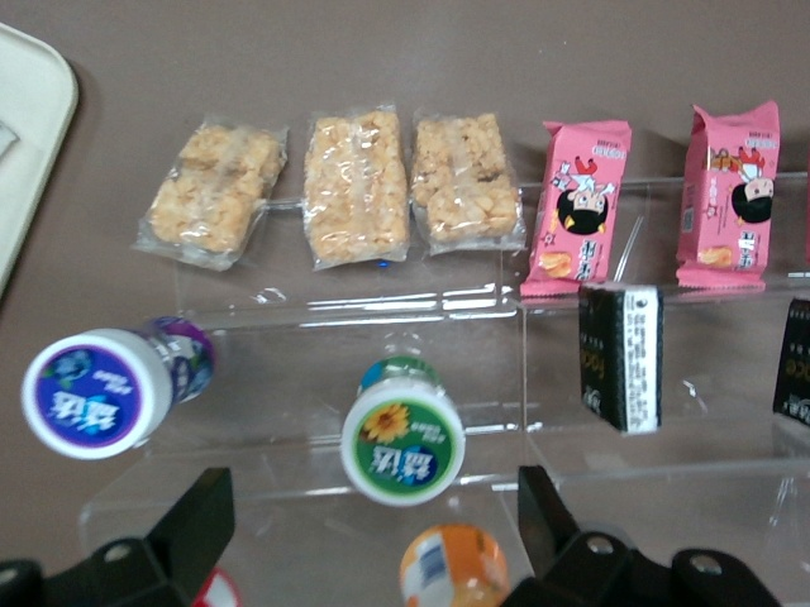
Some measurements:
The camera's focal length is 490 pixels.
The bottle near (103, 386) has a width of 53 millimetres.
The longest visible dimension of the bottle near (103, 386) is 91 millimetres.
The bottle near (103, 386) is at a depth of 205 millimetres.
